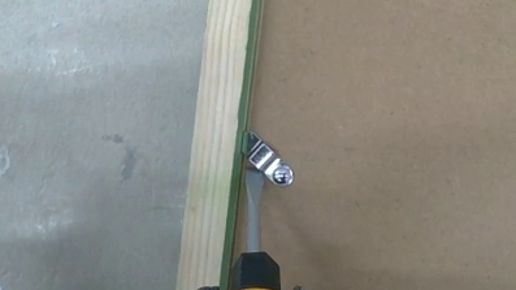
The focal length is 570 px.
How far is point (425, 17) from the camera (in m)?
0.18
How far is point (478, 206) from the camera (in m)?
0.18
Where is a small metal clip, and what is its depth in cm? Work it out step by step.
Location: (263, 159)
Edge pixels: (243, 142), (291, 181)
Span in the image = sqrt((291 - 243)**2 + (181 - 142)**2) = 62 px
Physical span ~ 2.0 cm
Distance = focal length * physical span / span in the image = 570 * 2.0 / 62 = 18.4 cm
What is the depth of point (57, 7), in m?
0.22
